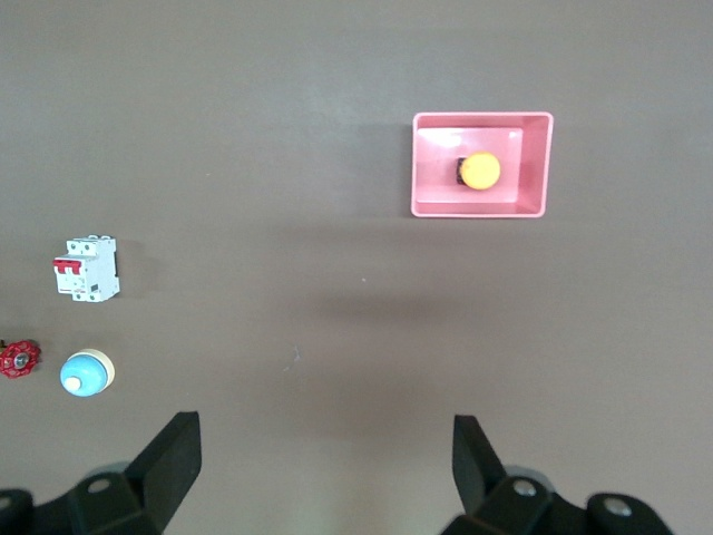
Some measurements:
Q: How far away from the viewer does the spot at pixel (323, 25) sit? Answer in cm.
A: Approximately 49.8 cm.
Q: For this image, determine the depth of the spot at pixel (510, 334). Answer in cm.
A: Around 57.7 cm.
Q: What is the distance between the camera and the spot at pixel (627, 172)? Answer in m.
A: Depth: 0.523 m.
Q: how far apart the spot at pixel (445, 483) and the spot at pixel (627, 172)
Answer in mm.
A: roughly 492 mm
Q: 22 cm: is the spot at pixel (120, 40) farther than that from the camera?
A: Yep.
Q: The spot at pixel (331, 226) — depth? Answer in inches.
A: 21.8 in.
